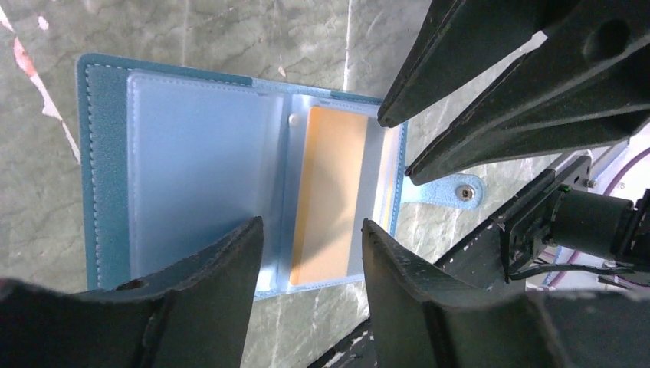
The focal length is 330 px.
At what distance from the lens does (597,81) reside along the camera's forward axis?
103 mm

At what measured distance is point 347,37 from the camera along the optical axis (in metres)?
0.16

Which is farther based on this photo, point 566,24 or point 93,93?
point 93,93

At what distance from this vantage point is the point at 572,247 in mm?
334

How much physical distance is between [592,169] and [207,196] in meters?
0.50

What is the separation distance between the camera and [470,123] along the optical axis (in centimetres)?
11.2

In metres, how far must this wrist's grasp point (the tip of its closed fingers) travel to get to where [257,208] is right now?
0.03

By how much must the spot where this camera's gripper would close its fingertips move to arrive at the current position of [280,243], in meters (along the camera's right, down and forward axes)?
(-0.015, 0.010, 0.012)

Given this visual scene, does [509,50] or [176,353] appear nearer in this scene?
[176,353]

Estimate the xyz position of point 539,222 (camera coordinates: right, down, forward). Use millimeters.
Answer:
(220, 37, 336)

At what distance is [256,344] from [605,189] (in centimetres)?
53.2

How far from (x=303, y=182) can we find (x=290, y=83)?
0.05m

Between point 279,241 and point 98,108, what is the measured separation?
0.09m

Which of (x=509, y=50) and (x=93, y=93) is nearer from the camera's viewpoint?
(x=93, y=93)

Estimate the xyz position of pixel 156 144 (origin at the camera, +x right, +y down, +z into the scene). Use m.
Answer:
(-0.061, -0.015, 0.120)

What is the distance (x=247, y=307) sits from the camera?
11.8 cm

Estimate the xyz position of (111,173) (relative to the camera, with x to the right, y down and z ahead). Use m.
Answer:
(-0.075, -0.004, 0.115)

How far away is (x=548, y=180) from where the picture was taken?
35.3 centimetres

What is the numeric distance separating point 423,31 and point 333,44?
5.0 centimetres

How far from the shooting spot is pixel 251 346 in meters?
0.17

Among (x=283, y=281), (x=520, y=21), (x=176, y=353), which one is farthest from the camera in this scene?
(x=283, y=281)

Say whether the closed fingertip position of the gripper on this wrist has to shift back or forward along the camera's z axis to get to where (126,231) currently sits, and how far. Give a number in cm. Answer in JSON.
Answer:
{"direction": "back", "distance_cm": 2.9}

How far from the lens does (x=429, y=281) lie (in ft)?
0.26

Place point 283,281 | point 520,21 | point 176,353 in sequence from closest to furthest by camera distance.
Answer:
point 176,353, point 520,21, point 283,281

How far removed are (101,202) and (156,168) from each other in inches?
0.85

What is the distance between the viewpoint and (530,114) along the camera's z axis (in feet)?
0.36

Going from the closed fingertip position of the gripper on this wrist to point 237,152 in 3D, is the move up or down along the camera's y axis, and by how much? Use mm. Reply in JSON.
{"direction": "up", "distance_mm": 32}
